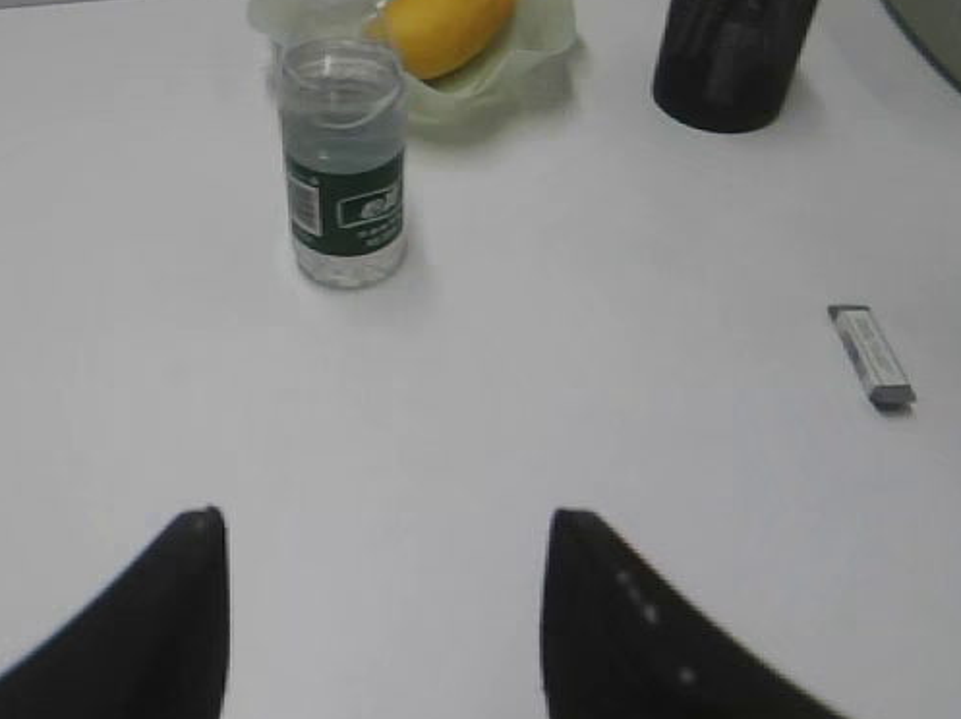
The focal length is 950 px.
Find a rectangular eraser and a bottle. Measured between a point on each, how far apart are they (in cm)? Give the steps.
Rectangular eraser: at (888, 387), depth ≈ 42.5 cm
Bottle: at (343, 78), depth ≈ 40.5 cm
Offset in the image plane ≈ 27.6 cm
Depth offset = 42.5 − 40.5 = 2.0 cm
Distance = √(offset in the image plane² + depth offset²) = √(27.6² + 2.0²) = 27.7 cm
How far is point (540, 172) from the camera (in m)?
0.544
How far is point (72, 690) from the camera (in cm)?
7.8
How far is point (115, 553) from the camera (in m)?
0.386
